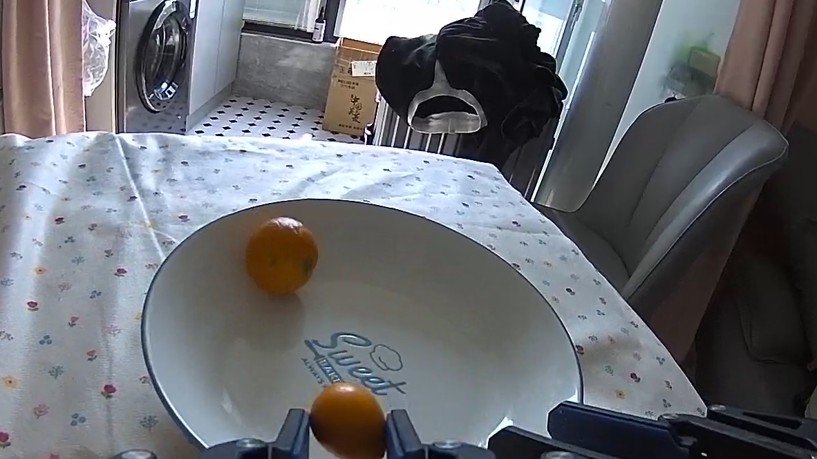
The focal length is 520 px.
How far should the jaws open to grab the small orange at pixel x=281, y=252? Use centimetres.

Roughly 3.8 cm.

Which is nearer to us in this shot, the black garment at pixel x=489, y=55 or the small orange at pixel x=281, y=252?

The small orange is the nearer one.

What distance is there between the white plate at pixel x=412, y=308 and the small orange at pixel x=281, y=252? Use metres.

Roughly 0.082 m.

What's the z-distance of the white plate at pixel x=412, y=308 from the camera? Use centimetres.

I'd say 29.1 cm.

